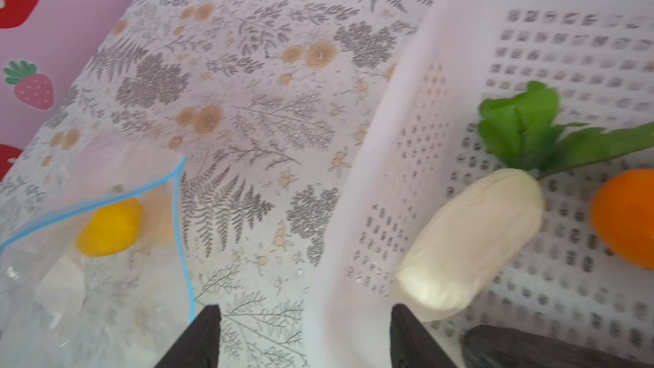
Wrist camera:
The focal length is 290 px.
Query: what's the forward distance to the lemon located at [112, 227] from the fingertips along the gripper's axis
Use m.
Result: 0.186 m.
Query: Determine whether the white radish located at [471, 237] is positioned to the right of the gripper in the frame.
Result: Yep.
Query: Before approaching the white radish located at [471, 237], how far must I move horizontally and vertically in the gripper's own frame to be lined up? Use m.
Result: Right 0.114 m, then down 0.043 m.
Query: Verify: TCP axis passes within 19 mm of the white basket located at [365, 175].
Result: Nope.
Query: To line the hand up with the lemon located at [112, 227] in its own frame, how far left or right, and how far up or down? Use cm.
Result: Left 20.5 cm, then down 11.3 cm.
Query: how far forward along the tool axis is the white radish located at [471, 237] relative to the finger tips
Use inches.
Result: 3.4 in.
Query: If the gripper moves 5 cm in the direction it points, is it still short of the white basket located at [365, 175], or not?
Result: Yep.
